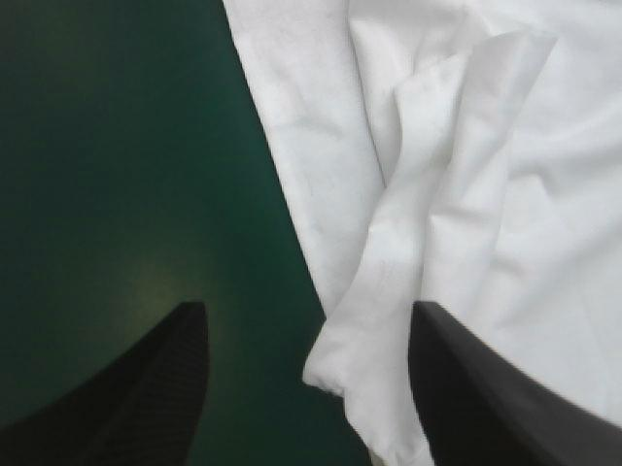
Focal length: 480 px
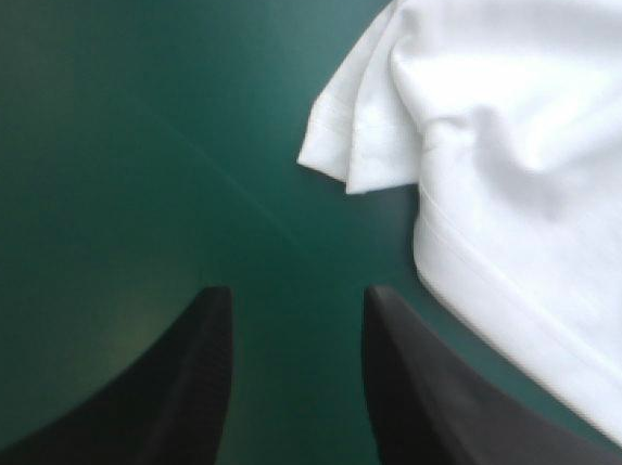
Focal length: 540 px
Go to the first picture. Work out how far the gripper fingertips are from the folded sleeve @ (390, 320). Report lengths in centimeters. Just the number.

13.0

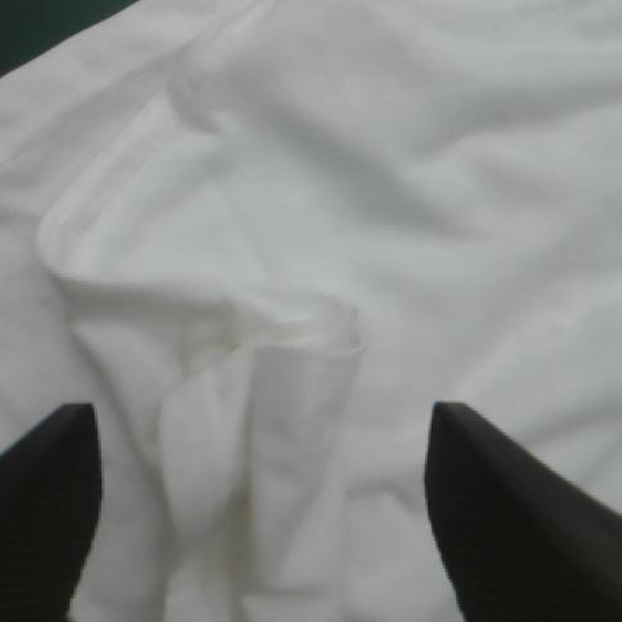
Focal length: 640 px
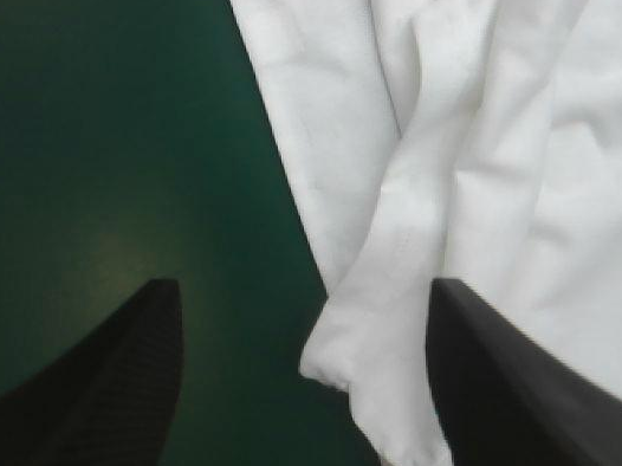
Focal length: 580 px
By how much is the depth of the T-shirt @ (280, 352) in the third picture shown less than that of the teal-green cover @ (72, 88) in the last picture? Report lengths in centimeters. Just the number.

5.7

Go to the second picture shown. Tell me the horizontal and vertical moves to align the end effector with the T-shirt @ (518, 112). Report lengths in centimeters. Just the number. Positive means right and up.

(+8.4, +2.5)

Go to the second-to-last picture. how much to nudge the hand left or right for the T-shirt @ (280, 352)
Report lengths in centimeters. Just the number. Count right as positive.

+0.5

